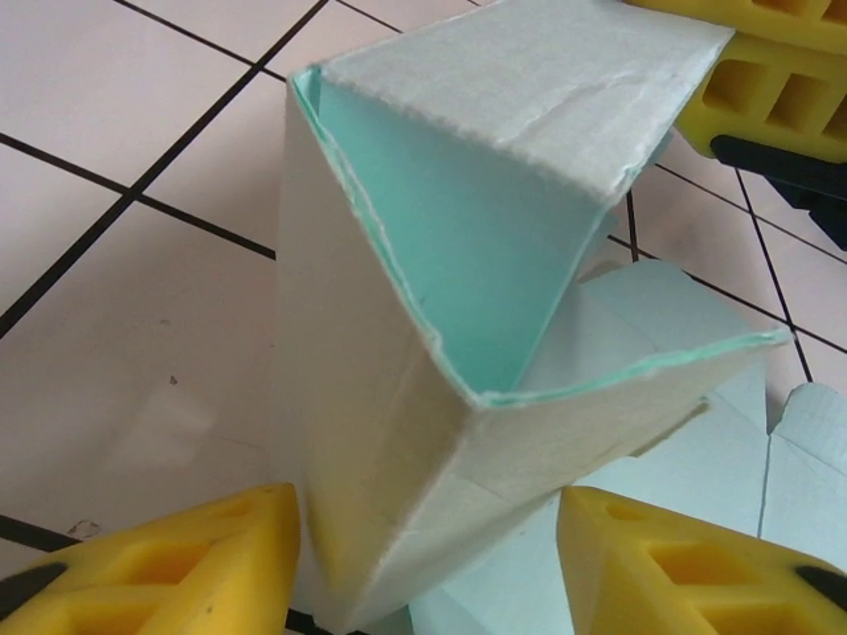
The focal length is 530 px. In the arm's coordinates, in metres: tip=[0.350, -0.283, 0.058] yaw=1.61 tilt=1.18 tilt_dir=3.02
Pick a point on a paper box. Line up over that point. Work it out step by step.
Paper box: pixel (524, 135)
Spot straight below the gripper: (358, 574)
Error right in the picture ≈ -0.013 m, after correcting for the viewing angle (in raw pixels, the point is right of the landing spot)
Error up in the picture ≈ 0.020 m
Picture right, in the arm's axes = (cos(yaw), sin(yaw)) = (cos(1.61), sin(1.61)) = (-0.039, 0.999)
Picture up, in the arm's axes = (-sin(yaw), cos(yaw)) = (-0.999, -0.039)
Move = error right · picture right + error up · picture up = -0.013 · (-0.039, 0.999) + 0.020 · (-0.999, -0.039) = (-0.019, -0.014) m
Goal = tip + move = (0.350, -0.283) + (-0.019, -0.014) = (0.331, -0.297) m
Distance to move = √((-0.019)² + (-0.014)²) = 0.024 m
Lined up to begin with (within 0.02 m)? 0.024 ≥ 0.02, so no
